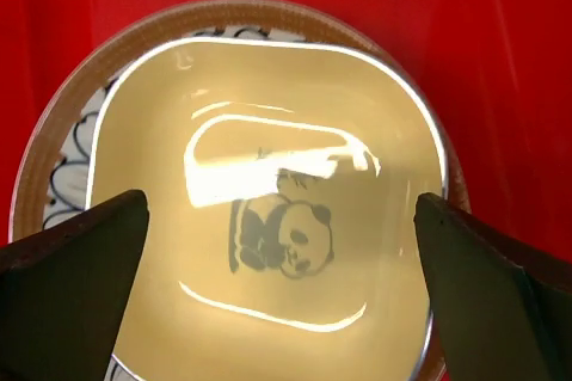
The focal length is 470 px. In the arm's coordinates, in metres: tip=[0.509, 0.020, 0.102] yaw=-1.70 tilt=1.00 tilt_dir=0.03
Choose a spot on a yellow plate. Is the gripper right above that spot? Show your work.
Yellow plate: pixel (282, 159)
Going straight down, the gripper lands at: (313, 202)
Error right in the image ≈ -0.012 m
Error up in the image ≈ 0.019 m
Image right, in the arm's axes = (cos(yaw), sin(yaw)) = (cos(-1.70), sin(-1.70)) = (-0.129, -0.992)
Image up, in the arm's axes = (-sin(yaw), cos(yaw)) = (0.992, -0.129)
Move = error right × image right + error up × image up = -0.012 × (-0.129, -0.992) + 0.019 × (0.992, -0.129) = (0.020, 0.009) m
Target = tip + move = (0.509, 0.020) + (0.020, 0.009) = (0.529, 0.029) m
Length of the move = √(0.020² + 0.009²) = 0.022 m
Lined up (within 0.02 m)? 0.022 ≥ 0.02, so no
